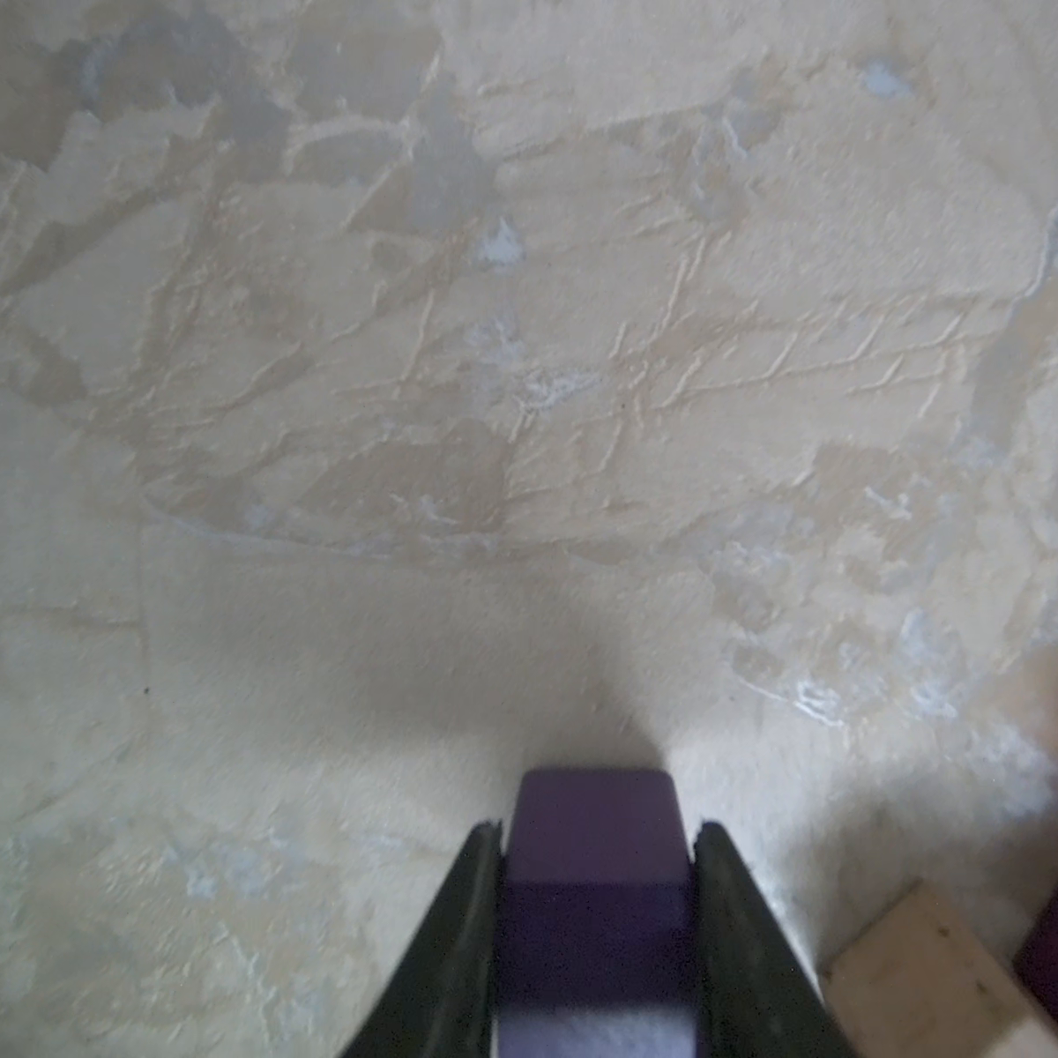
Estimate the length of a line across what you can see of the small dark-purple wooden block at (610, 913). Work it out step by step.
Actual span ≈ 2.6 cm
Edges: (499, 913), (693, 913)
Apparent span = 693 - 499 = 194 px
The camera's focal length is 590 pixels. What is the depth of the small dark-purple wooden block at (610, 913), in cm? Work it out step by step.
Distance from the camera = focal length · actual span / apparent span = 590 · 2.6 / 194 = 7.9 cm
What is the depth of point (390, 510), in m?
0.111
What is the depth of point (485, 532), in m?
0.111
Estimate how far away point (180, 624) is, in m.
0.113
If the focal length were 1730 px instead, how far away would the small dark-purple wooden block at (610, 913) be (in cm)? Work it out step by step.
Distance from the camera = focal length · actual span / apparent span = 1730 · 2.6 / 194 = 23.2 cm
